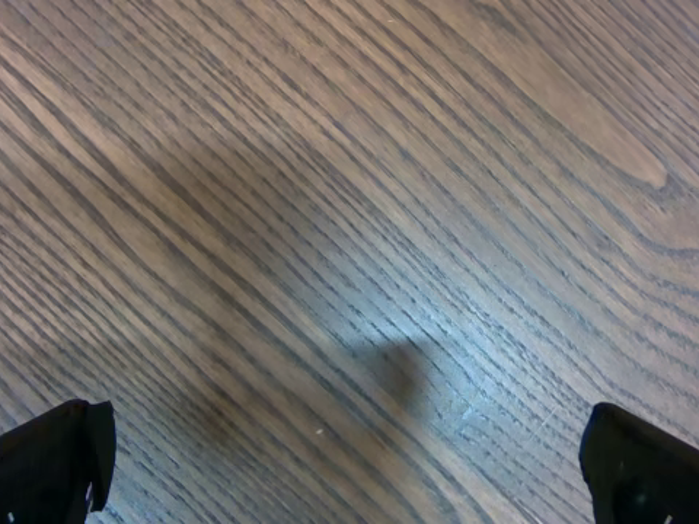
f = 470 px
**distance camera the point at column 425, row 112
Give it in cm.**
approx. 16.1 centimetres

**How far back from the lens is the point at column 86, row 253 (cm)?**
approx. 13.9 centimetres

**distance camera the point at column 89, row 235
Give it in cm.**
approx. 14.0 centimetres

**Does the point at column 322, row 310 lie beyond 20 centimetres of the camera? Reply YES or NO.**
NO

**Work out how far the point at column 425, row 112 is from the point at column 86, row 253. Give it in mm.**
approx. 118 millimetres

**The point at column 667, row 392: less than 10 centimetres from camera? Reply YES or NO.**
NO

